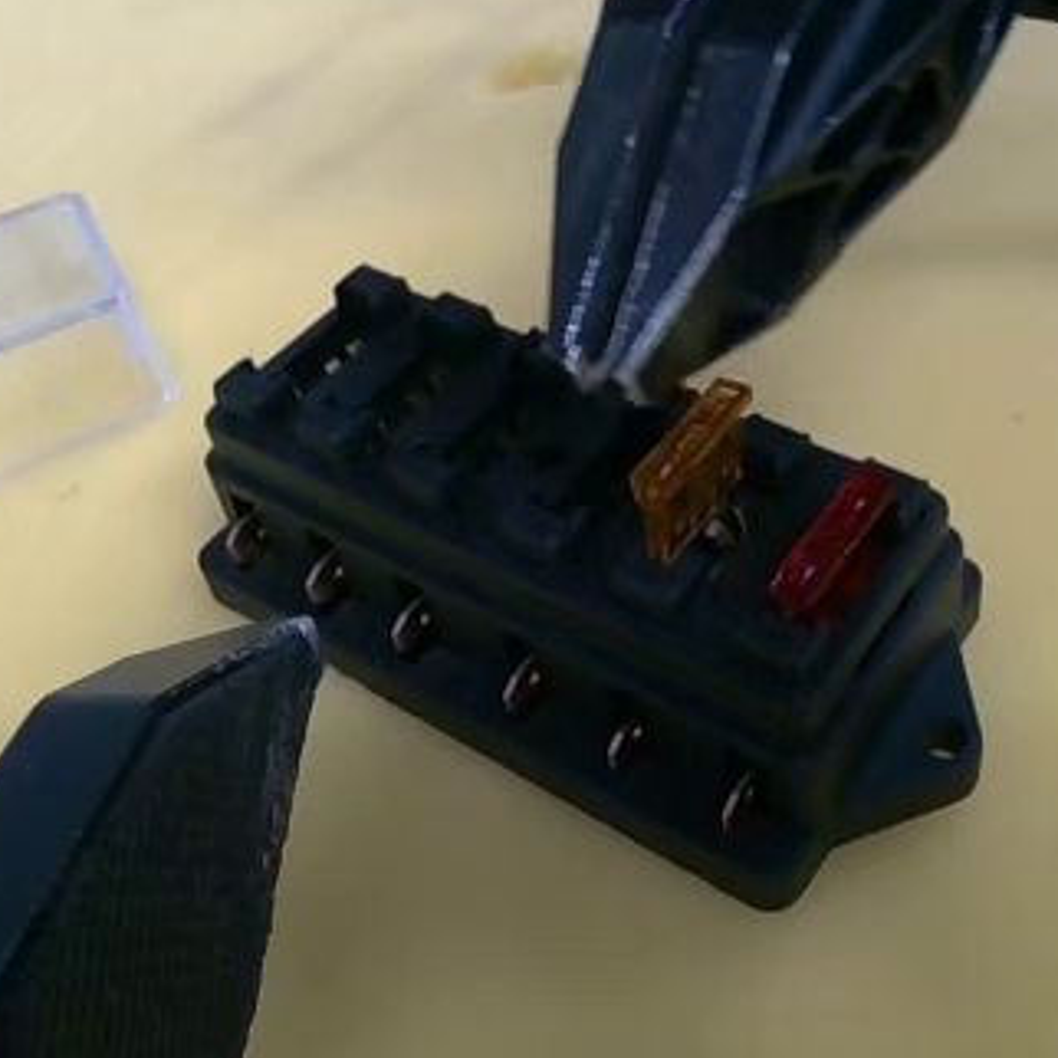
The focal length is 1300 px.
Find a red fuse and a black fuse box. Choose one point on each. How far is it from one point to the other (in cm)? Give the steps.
Red fuse: at (826, 556), depth ≈ 13.4 cm
Black fuse box: at (418, 478), depth ≈ 15.1 cm
Difference in the image plane ≈ 4.6 cm
Depth difference = 15.1 - 13.4 = 1.7 cm
Distance = √(difference in the image plane² + depth difference²) = √(4.6² + 1.7²) = 4.9 cm
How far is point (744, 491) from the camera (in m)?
0.147
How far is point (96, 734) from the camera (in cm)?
7.3
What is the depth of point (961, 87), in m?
0.117
